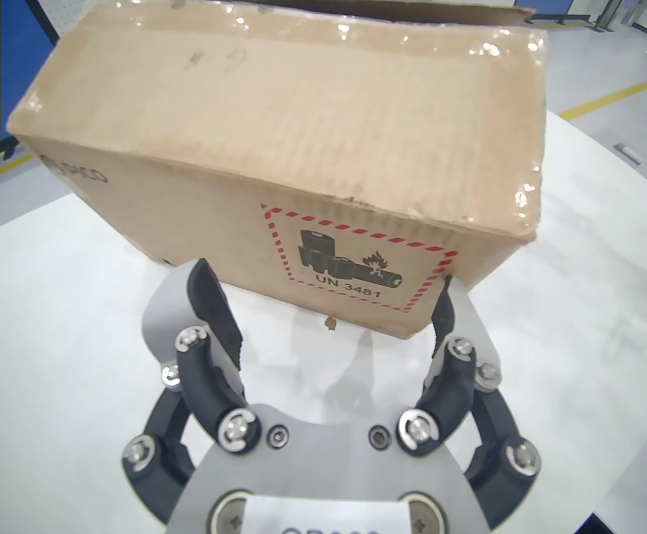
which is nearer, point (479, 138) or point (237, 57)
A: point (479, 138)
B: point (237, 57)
A
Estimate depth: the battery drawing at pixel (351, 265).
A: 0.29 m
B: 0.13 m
B
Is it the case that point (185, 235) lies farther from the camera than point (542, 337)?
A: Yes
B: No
B
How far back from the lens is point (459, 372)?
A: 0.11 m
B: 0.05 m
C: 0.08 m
C
